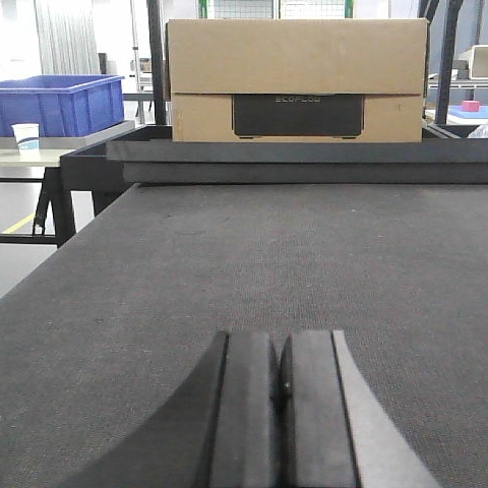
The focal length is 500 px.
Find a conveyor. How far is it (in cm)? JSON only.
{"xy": [384, 264], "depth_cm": 56.7}
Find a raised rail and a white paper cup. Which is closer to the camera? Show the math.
Raised rail: pixel (363, 153), depth ≈ 90.9 cm
White paper cup: pixel (26, 137), depth ≈ 137.9 cm
Depths: 90.9 < 137.9
Closer: raised rail
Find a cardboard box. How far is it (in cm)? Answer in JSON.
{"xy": [296, 82], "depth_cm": 90.0}
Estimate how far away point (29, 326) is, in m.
0.457
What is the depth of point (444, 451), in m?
0.304
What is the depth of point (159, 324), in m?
0.451
